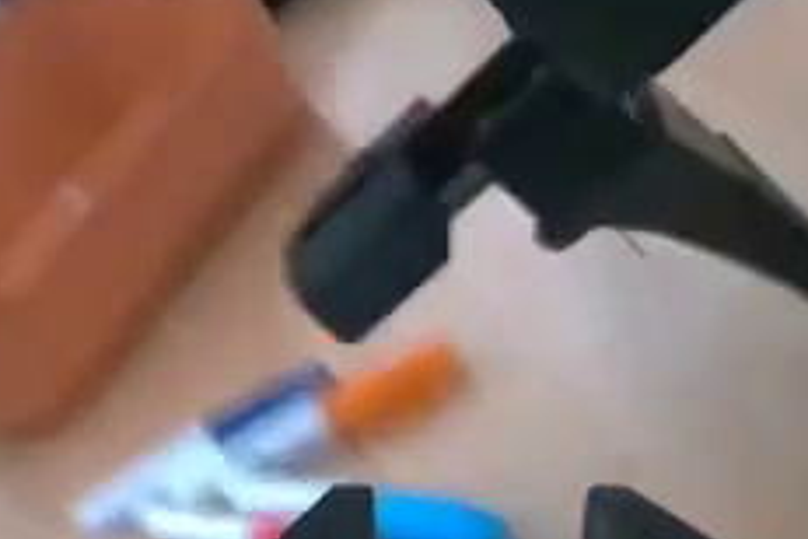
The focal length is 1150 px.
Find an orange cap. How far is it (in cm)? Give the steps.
Pixel: (372, 404)
Opposite edges: (329, 421), (462, 366)
Span in the image = √((462 - 329)² + (421 - 366)²) = 144 px
Physical span ≈ 3.6 cm
Distance from the camera = focal length × physical span / span in the image = 1150 × 3.6 / 144 = 28.8 cm
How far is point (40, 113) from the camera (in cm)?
49.2
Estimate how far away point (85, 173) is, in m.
0.51
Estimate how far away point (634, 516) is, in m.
0.10
